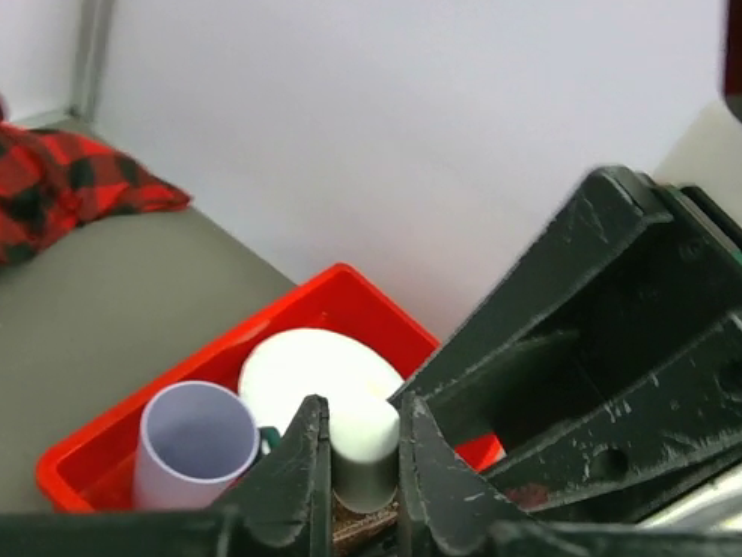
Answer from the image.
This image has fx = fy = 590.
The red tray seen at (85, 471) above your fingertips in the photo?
No.
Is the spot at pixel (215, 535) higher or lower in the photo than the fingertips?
The spot at pixel (215, 535) is lower in the photo.
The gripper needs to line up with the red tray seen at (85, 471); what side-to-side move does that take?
It comes to 231 mm to the left.
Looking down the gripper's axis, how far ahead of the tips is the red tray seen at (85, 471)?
About 136 mm, forward only.
